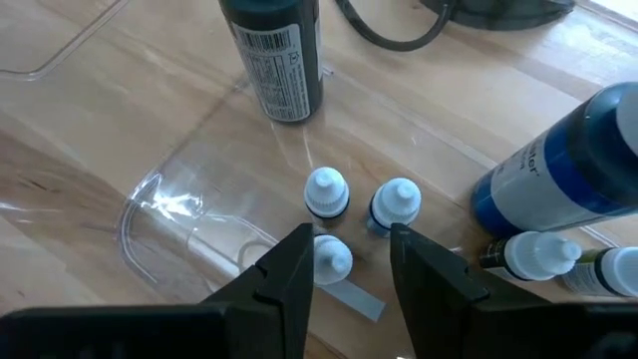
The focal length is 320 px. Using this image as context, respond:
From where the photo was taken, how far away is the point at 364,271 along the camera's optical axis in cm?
15.4

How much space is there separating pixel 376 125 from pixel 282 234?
3.03 inches

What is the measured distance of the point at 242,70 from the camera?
18.9cm

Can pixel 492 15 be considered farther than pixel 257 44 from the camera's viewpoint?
Yes

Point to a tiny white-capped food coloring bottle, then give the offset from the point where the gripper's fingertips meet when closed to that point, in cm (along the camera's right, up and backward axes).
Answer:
[332, 257], offset (-0.7, -1.1, -1.1)

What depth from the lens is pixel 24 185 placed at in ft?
0.558

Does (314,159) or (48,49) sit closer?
(314,159)

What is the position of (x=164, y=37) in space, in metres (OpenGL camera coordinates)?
(-0.098, 0.088, -0.197)

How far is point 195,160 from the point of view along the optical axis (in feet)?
0.567

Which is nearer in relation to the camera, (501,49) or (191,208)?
(191,208)

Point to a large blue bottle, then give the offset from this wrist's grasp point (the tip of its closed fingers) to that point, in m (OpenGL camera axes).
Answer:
(558,179), offset (0.062, 0.018, 0.010)

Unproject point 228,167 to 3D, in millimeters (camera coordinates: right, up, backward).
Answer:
(-51, 7, -171)

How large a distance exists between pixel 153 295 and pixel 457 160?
0.166 metres

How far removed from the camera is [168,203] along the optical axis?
166 millimetres

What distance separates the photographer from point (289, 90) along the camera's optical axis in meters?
0.144

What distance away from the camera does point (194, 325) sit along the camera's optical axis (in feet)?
0.115

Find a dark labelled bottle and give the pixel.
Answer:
(274, 60)

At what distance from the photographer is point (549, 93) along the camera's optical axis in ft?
0.589

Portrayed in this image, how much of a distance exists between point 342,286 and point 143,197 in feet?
0.367

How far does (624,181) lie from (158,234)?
18.1 cm
